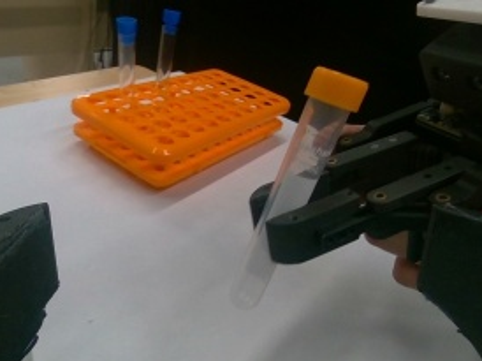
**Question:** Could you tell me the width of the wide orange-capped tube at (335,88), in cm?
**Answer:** 1.1

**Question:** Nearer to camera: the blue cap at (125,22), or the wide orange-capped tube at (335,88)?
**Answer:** wide orange-capped tube

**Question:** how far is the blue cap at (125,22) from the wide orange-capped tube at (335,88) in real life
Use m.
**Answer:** 0.246

